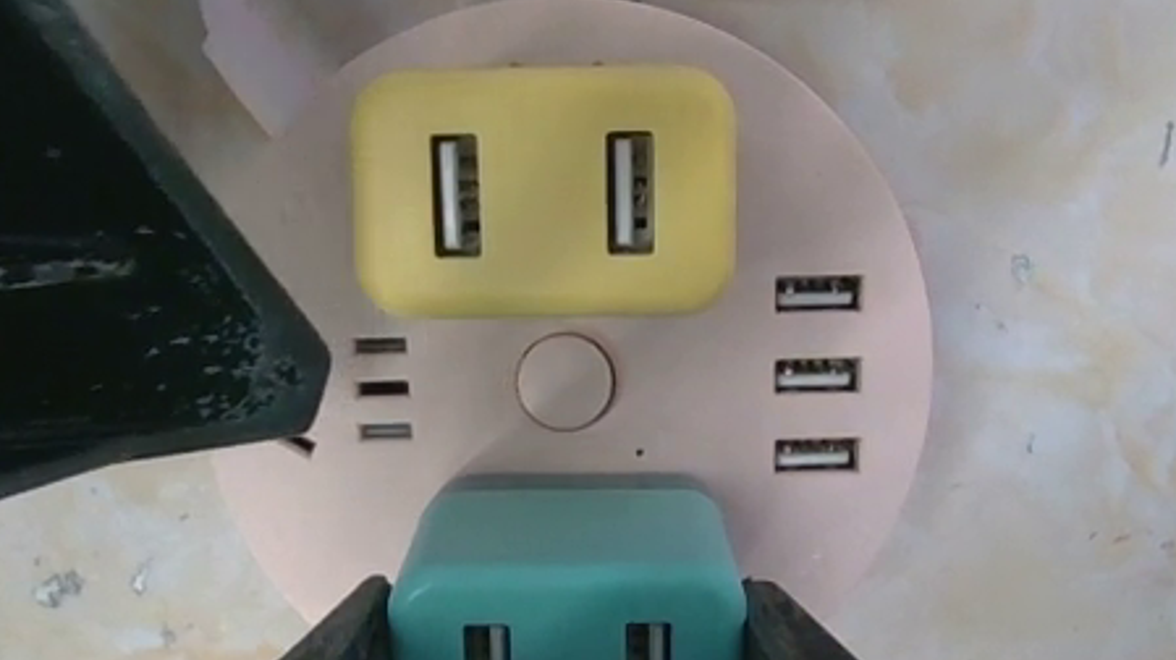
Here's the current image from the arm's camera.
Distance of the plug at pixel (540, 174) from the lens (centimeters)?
11.5 centimeters
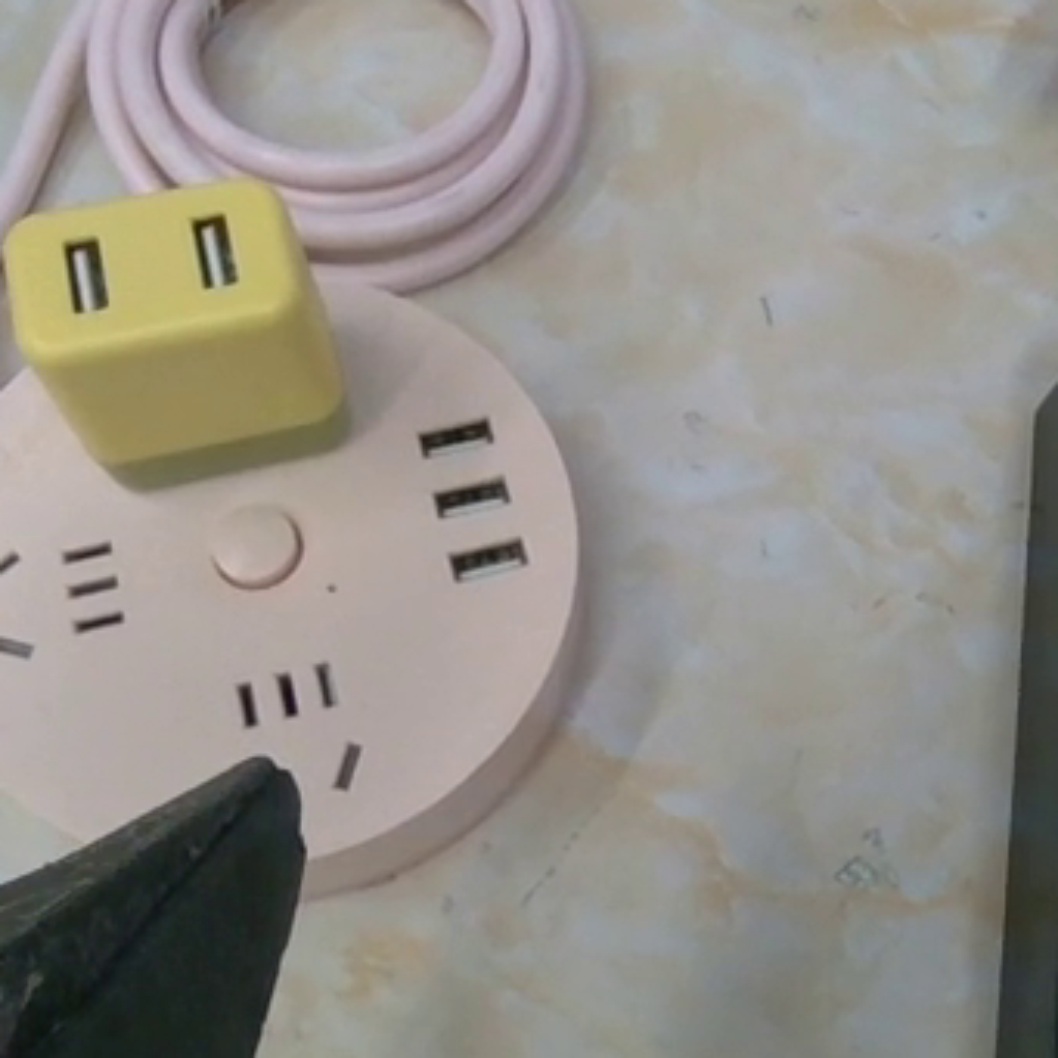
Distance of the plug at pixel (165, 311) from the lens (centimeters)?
18.8 centimeters
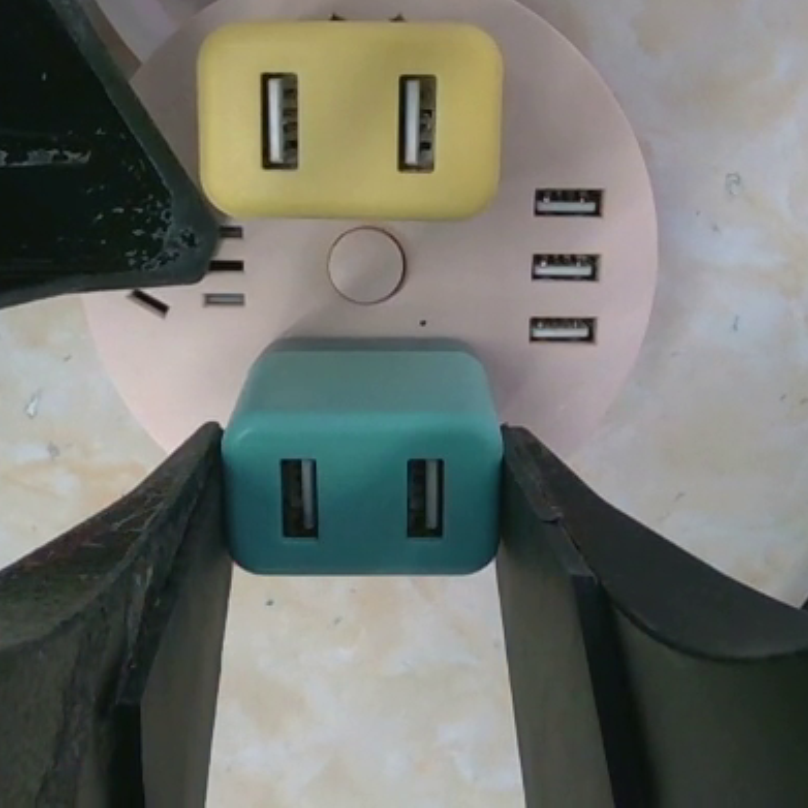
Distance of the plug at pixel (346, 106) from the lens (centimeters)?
11.4 centimeters
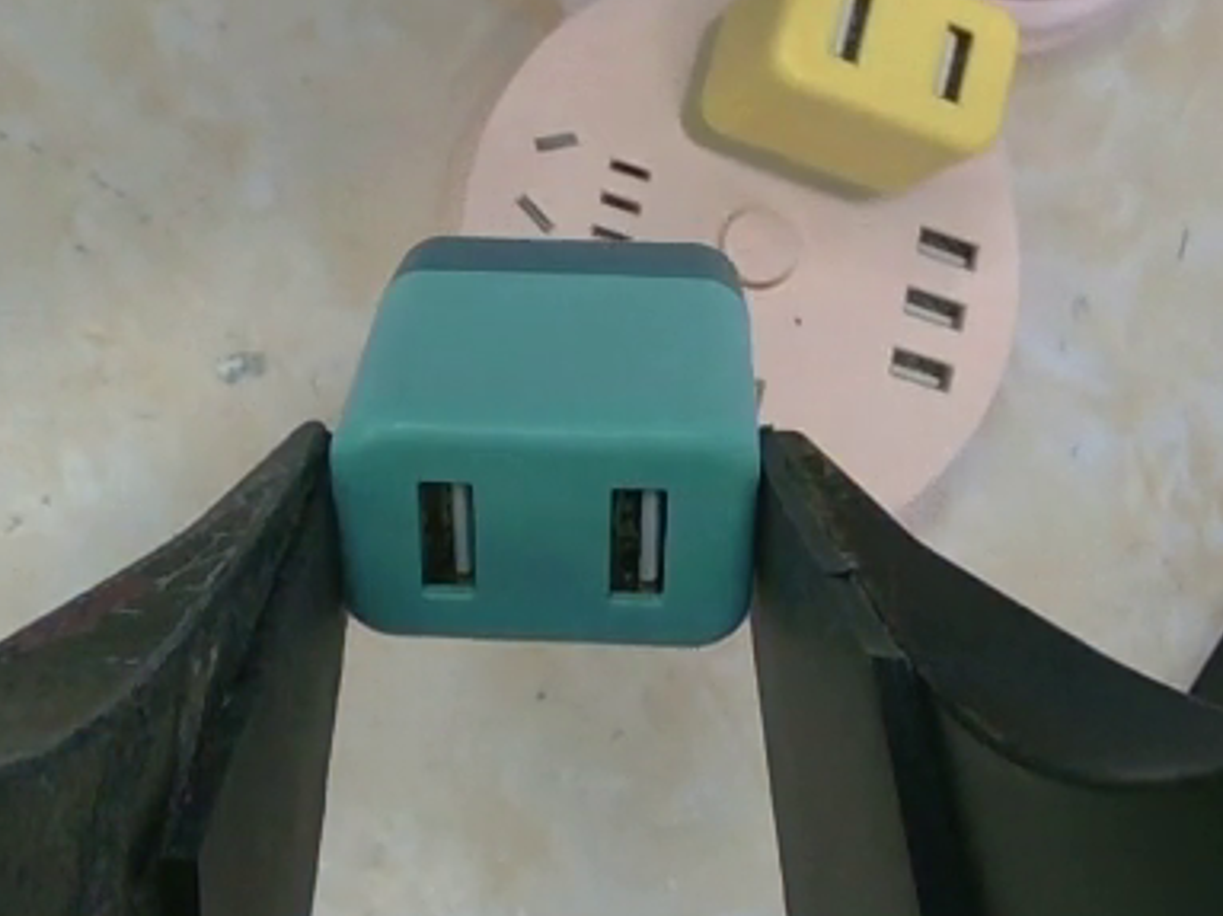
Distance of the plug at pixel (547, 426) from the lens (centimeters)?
12.4 centimeters
